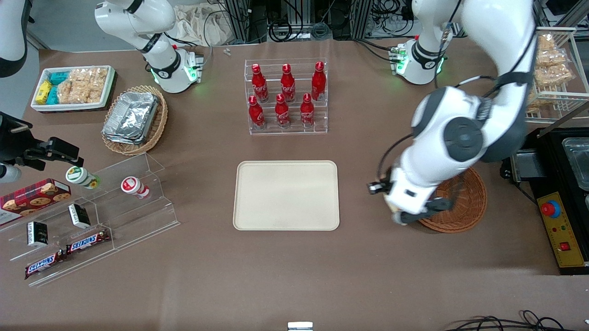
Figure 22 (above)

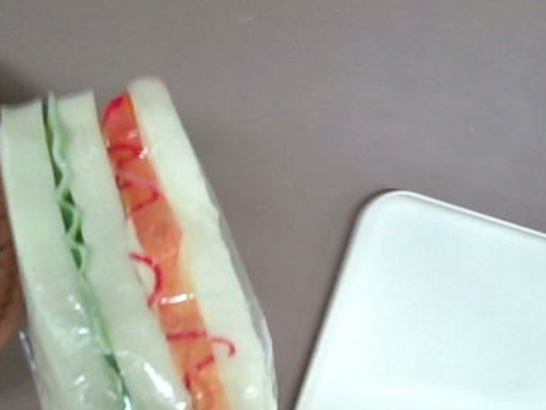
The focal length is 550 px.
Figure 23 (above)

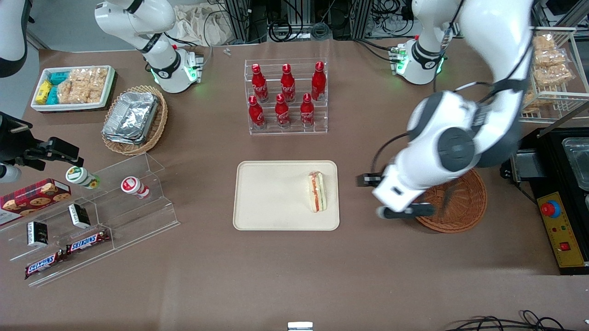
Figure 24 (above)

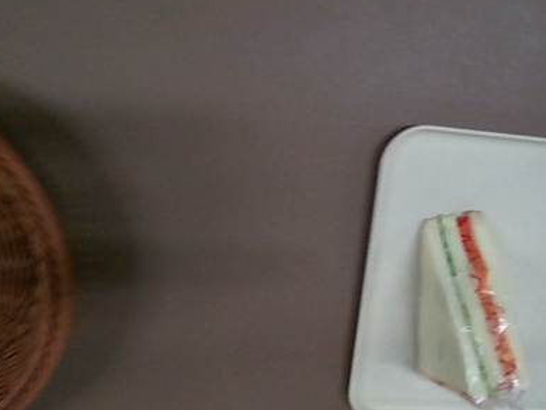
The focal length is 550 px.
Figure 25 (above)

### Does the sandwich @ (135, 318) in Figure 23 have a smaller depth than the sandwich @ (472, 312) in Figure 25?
Yes.

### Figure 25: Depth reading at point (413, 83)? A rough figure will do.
415 mm.

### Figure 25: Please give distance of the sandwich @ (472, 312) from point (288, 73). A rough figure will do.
233 mm.

